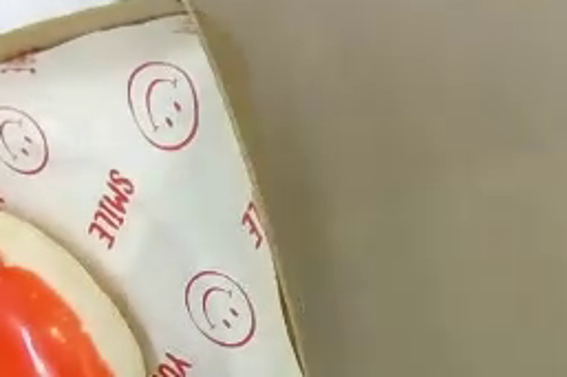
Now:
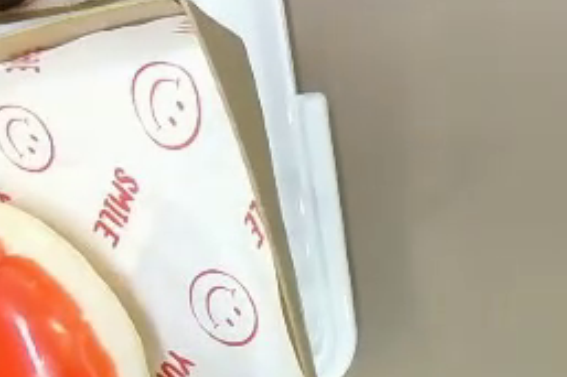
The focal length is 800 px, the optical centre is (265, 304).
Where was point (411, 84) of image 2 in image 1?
[329, 64]
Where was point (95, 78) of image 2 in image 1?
moved
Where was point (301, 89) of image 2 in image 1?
hidden
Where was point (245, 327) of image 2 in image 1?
moved
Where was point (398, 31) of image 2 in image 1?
out of view
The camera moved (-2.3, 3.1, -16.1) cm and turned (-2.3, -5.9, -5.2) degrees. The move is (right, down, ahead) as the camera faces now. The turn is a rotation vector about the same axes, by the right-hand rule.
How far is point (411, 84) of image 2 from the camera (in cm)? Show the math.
In image 1: (329, 64)
Lens distortion: too large to triangulate
Estimated depth ≈ 40.7 cm
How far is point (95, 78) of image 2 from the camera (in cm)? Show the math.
In image 1: it moved, so can't triangulate
Estimated depth ≈ 15.3 cm
